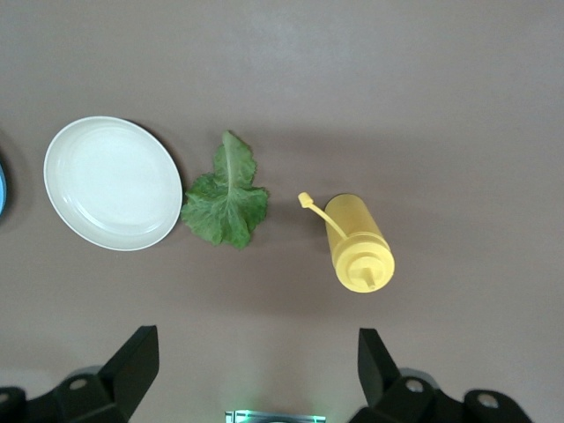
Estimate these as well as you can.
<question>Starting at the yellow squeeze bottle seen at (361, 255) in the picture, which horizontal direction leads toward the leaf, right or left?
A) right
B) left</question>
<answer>B) left</answer>
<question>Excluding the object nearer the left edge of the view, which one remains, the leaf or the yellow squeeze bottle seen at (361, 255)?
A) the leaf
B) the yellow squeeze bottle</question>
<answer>B) the yellow squeeze bottle</answer>
